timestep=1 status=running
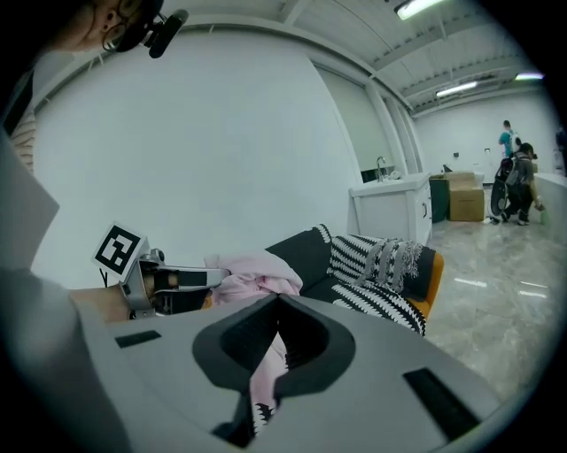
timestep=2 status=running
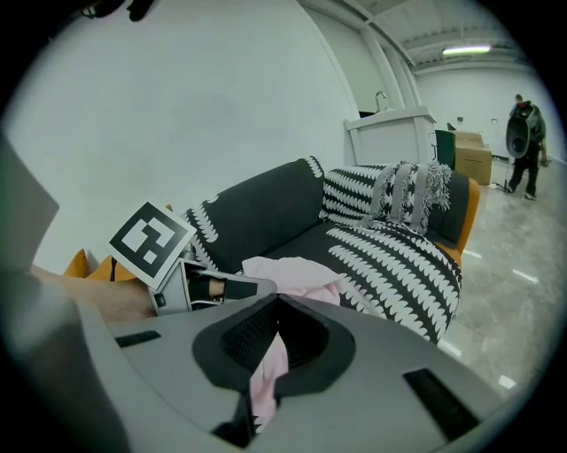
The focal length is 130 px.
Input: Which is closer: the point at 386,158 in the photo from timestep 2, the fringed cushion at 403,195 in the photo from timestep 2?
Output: fringed cushion at 403,195 in the photo from timestep 2
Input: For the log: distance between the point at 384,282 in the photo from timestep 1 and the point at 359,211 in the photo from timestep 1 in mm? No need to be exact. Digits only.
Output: 625
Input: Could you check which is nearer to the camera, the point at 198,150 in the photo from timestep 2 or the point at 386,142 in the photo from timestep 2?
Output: point at 198,150 in the photo from timestep 2
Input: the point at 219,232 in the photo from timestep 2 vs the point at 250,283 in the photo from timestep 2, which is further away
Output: point at 219,232 in the photo from timestep 2
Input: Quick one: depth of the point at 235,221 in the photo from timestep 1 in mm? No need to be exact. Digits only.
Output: 656
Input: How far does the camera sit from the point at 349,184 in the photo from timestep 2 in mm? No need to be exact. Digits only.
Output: 465
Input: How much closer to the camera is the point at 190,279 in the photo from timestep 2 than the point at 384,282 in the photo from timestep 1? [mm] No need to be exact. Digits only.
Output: 356
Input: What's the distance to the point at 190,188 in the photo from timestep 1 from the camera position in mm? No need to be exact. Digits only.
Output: 562
